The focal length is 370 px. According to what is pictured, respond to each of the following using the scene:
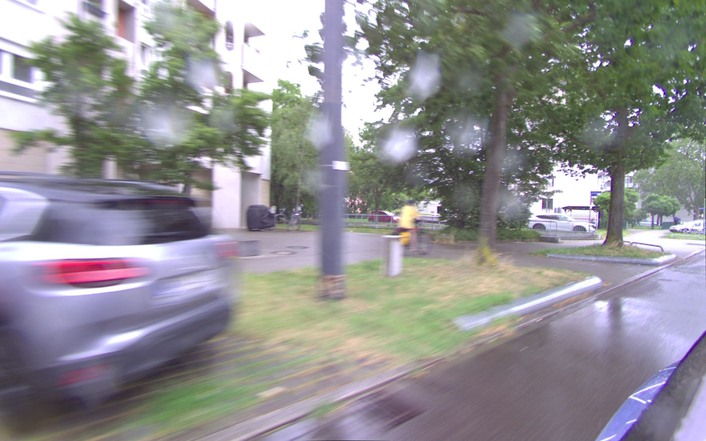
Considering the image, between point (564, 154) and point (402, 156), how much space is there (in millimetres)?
6464

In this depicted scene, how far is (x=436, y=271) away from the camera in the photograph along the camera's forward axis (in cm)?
710

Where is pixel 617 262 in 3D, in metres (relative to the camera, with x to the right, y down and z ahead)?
(8.95, 1.49, 12.15)

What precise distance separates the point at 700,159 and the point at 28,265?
97.2m

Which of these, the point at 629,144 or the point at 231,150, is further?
the point at 629,144

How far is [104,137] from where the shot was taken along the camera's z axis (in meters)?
9.42

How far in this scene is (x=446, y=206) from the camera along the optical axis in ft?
55.5

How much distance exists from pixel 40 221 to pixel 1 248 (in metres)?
0.27

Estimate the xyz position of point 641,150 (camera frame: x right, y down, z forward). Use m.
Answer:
(10.80, -2.32, 13.42)

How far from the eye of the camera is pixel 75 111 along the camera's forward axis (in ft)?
33.6

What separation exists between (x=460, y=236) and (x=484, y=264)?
8.99m

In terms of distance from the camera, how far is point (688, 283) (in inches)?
340

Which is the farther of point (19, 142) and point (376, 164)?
point (376, 164)

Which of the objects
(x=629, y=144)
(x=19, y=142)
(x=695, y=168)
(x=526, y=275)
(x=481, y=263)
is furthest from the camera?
(x=695, y=168)

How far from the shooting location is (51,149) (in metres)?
9.45

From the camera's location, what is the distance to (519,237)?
1971 centimetres

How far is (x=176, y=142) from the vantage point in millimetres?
8912

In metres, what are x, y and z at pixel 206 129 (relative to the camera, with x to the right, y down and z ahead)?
(-3.45, -2.05, 8.92)

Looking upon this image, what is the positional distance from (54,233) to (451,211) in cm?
1807

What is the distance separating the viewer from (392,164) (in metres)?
17.3

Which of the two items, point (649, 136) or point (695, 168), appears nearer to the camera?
point (649, 136)

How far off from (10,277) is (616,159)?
17.2m

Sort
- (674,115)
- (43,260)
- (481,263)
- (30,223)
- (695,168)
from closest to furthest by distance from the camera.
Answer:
(43,260)
(30,223)
(481,263)
(674,115)
(695,168)
